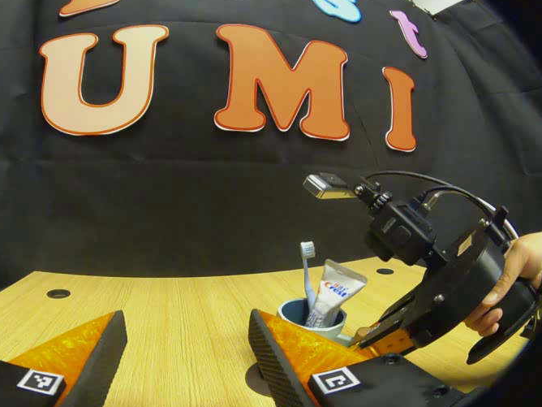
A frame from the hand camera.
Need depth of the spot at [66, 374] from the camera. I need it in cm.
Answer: 5.1 centimeters.
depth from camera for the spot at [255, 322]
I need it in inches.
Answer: 5.2 inches.
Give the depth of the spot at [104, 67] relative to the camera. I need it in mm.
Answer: 395 millimeters.
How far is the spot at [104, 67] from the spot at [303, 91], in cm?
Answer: 47.1 centimeters.
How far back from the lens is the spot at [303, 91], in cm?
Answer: 59.9 centimeters.
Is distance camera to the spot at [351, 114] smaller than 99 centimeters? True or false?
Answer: True.
